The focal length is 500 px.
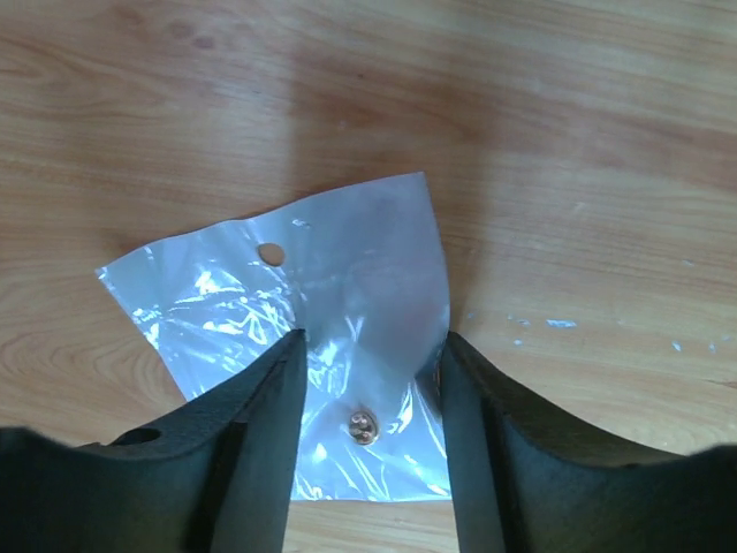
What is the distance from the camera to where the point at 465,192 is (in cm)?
12.7

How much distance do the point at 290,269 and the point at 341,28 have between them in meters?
0.061

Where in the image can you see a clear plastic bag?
[317, 300]

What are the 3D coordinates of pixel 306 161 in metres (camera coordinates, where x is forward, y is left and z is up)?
(0.125, 0.015, 0.029)

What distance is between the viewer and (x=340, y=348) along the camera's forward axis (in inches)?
5.76

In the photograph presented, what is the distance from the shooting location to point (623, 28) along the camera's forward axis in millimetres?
107

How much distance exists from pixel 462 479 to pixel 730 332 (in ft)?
0.329

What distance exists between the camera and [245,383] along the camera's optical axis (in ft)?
0.329

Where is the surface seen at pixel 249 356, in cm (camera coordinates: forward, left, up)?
(15.2, 3.6, -2.4)

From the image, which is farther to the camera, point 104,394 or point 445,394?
point 104,394

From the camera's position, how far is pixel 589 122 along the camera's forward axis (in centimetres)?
11.8

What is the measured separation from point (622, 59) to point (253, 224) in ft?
0.317

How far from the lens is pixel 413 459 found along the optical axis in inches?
6.30

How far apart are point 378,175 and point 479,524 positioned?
81mm

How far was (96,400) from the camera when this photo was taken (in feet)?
0.550

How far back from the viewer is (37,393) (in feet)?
0.548

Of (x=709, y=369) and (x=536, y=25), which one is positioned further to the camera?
(x=709, y=369)

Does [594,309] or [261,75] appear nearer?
[261,75]
